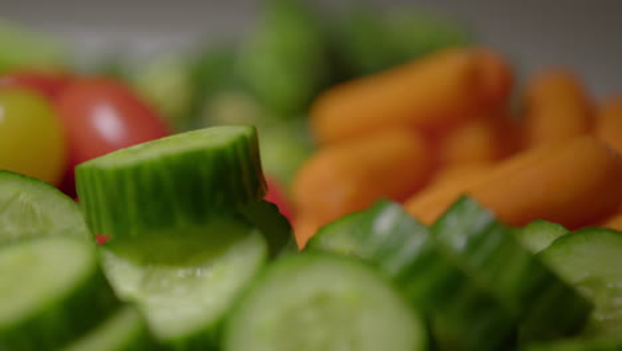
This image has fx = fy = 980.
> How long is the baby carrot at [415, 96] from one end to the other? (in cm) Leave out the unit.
6.0
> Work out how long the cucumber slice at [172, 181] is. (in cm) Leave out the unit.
2.9
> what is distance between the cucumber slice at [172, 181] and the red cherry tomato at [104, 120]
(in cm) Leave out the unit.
9.2
